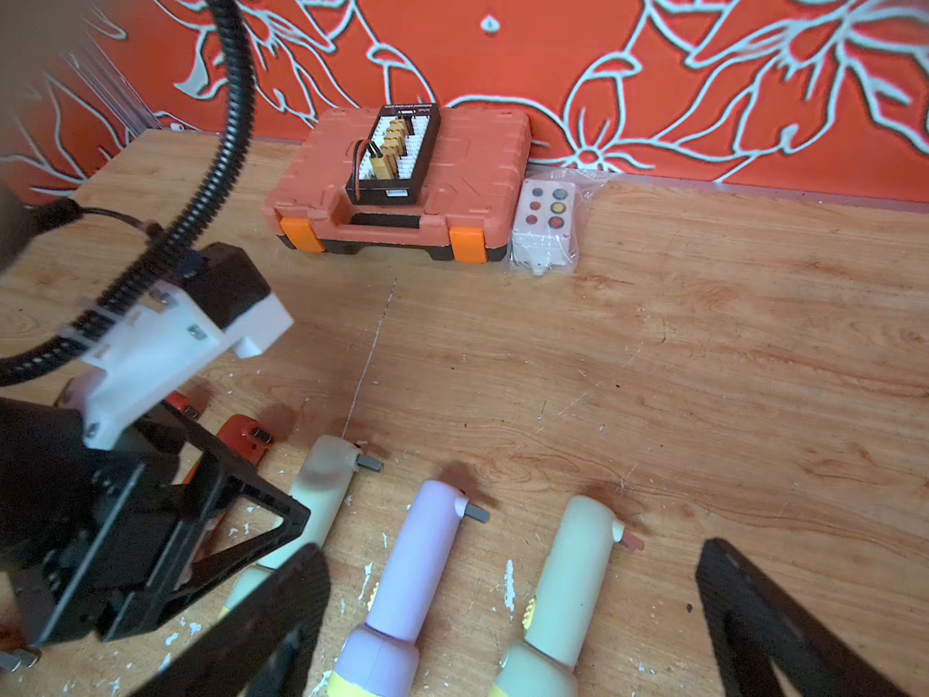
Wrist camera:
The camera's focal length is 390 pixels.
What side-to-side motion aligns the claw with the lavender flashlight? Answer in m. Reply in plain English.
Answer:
Maybe 0.078m left.
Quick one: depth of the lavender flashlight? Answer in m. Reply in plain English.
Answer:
Looks like 0.220m.
